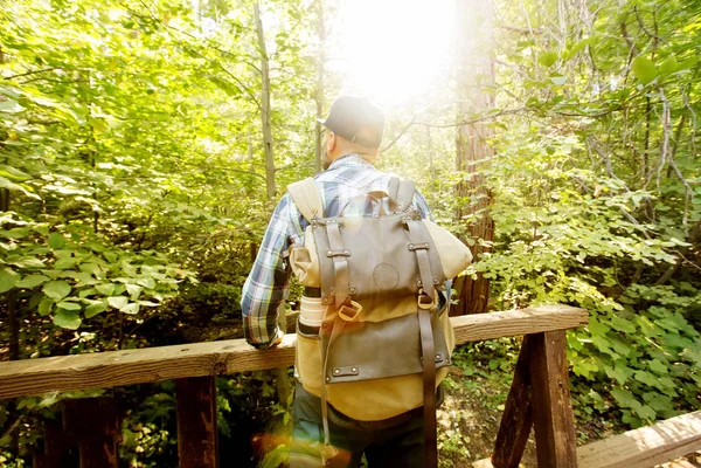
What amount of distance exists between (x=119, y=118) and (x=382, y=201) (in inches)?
115

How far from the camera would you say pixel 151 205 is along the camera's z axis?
311cm

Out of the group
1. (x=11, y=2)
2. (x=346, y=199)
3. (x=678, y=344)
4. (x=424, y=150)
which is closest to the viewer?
(x=346, y=199)

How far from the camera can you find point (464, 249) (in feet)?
3.91

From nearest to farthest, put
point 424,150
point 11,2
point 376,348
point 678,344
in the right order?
1. point 376,348
2. point 11,2
3. point 678,344
4. point 424,150

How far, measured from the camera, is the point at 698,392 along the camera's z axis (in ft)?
14.3

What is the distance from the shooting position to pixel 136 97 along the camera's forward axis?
10.7 ft

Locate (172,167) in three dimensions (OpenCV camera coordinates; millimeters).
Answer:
(-2121, -786, 3805)

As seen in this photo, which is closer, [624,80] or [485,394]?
[624,80]

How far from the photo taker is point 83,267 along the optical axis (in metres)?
1.83

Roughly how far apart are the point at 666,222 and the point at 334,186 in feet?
20.9

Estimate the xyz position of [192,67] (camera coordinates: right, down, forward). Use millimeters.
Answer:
(-1645, -1730, 3320)

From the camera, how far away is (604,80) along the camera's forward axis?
3465 millimetres

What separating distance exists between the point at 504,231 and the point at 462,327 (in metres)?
3.01

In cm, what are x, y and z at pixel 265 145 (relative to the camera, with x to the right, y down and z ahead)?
(-101, -105, 382)

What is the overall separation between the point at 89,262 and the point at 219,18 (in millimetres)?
2766

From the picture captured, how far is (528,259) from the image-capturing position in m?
4.05

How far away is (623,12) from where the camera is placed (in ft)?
6.93

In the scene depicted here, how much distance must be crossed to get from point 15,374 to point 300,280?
101 cm

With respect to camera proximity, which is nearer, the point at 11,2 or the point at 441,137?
the point at 11,2

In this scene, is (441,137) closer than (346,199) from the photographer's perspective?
No

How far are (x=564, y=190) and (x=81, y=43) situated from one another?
208 inches

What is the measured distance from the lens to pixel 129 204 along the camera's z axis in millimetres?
3713
